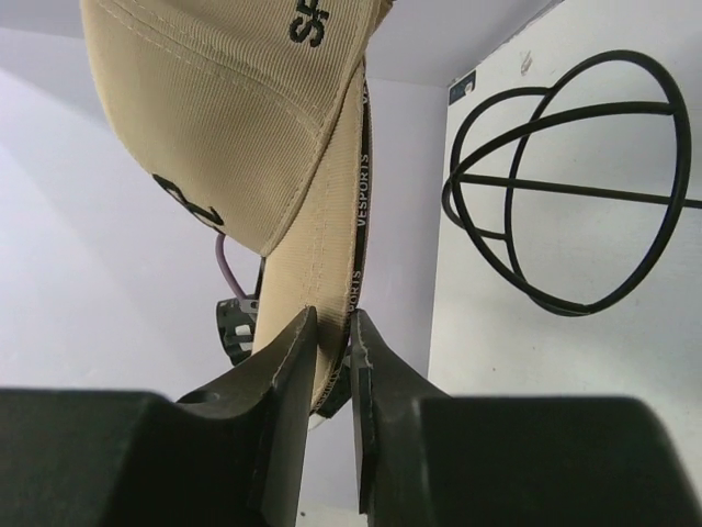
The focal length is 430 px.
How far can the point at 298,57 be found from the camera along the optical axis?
124mm

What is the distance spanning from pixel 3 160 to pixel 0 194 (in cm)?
6.0

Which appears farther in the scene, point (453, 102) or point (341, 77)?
point (453, 102)

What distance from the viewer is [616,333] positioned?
1.389ft

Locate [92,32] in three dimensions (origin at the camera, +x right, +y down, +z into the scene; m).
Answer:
(-0.081, -0.075, 0.133)

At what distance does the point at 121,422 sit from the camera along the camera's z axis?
1.29 inches

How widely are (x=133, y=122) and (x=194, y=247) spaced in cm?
72.1

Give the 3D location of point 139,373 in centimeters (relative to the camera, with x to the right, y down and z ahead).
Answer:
(-41.6, 20.4, 84.0)

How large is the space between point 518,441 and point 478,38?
2.574 ft

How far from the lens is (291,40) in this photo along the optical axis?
4.81 inches

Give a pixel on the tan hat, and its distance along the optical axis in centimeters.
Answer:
(219, 111), 13.4 centimeters

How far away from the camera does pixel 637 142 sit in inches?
16.10

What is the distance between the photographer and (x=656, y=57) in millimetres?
394

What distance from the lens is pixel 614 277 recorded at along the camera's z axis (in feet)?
1.41

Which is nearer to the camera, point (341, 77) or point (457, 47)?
point (341, 77)

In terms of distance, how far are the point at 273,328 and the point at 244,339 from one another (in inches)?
9.66

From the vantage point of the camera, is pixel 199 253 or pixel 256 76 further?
pixel 199 253

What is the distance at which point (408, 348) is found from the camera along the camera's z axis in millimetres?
942
